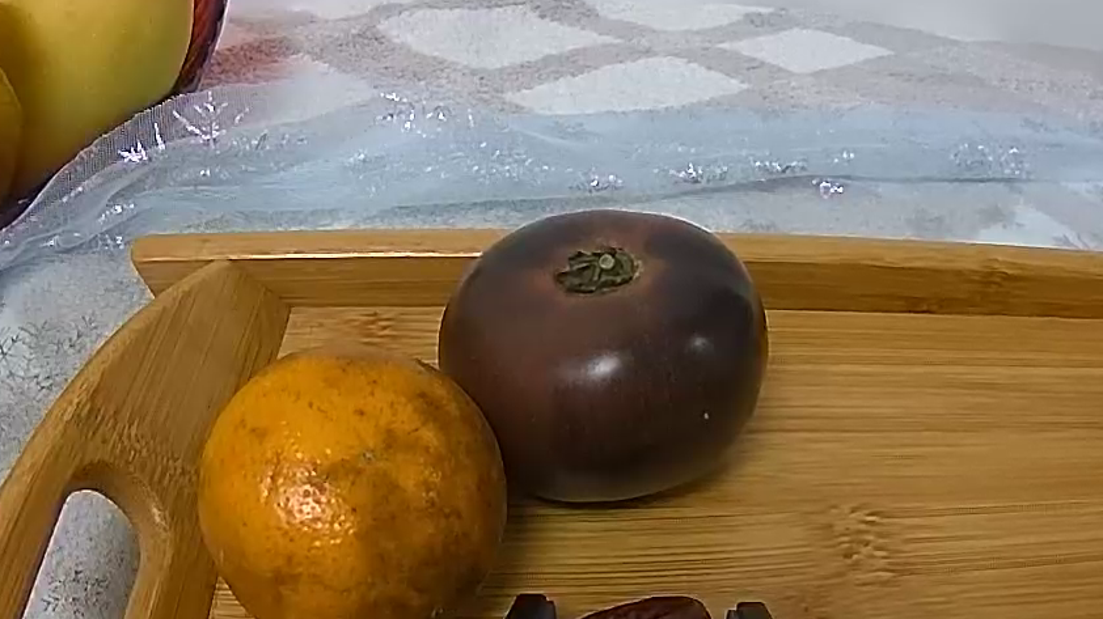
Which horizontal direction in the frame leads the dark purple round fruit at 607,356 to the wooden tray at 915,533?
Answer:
right
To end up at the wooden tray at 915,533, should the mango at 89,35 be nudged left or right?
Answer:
right
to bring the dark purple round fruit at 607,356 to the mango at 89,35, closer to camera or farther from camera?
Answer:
farther
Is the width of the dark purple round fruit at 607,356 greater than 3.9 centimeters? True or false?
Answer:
True.
